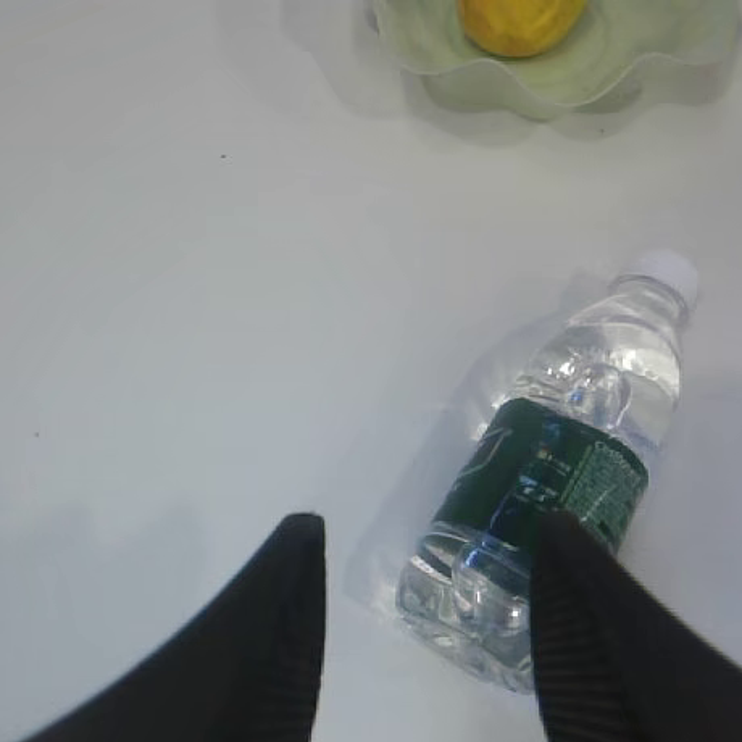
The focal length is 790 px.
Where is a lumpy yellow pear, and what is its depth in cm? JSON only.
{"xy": [507, 28], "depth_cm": 40.4}
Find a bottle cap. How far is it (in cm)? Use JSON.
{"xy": [668, 266], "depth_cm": 32.0}
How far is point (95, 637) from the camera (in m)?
0.289
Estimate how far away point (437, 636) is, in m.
0.262
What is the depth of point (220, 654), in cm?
8.0
